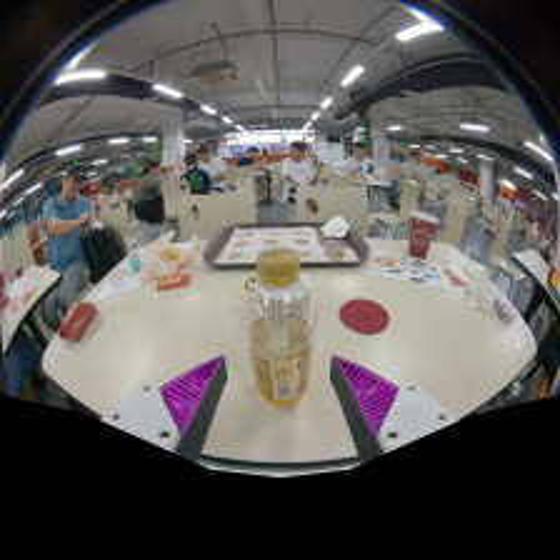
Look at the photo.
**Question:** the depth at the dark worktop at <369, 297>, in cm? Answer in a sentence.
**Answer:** I can't tell, because I don't see any dark worktop.

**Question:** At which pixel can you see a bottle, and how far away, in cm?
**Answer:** <278, 333>, 16.0 cm

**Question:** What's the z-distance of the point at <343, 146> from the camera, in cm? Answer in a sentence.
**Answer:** The point at <343, 146> sits about 622.2 cm away.

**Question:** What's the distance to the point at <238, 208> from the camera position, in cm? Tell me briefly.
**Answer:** 85.2 cm from the camera.

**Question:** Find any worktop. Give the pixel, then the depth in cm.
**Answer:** <151, 338>, 30.7 cm

